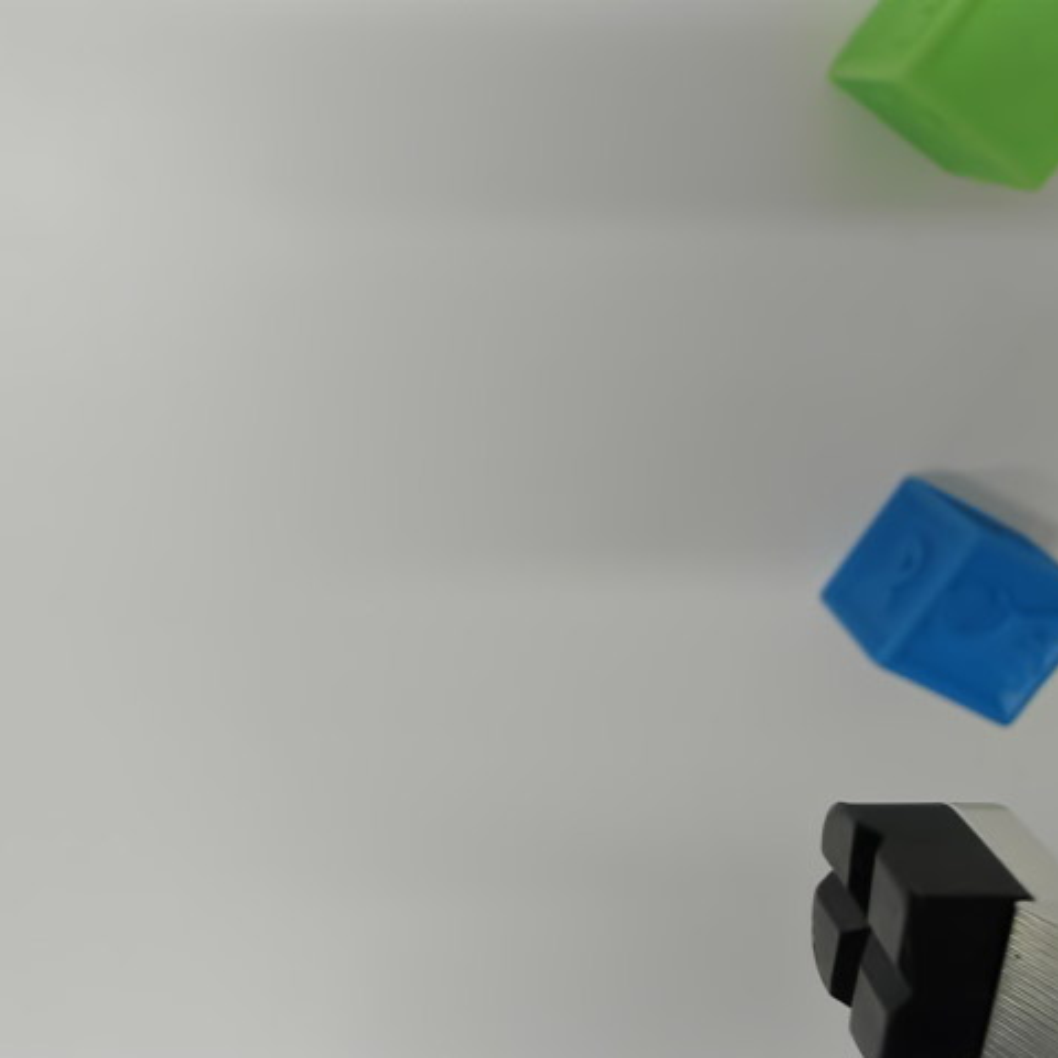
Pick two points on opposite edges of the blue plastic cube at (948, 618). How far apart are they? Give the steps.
Physical span ≈ 5.7 cm
Edge pixels: (907, 677), (1012, 530)
Apparent span = √((1012 − 907)² + (677 − 530)²) = 181 px
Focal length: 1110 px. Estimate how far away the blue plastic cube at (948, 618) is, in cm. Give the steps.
Depth = focal length × physical span / apparent span = 1110 × 5.7 / 181 = 35.0 cm
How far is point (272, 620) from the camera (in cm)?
41.0
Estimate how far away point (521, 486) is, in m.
0.393
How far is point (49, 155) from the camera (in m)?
0.349
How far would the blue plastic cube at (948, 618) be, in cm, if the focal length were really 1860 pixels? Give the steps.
Depth = focal length × physical span / apparent span = 1860 × 5.7 / 181 = 58.6 cm
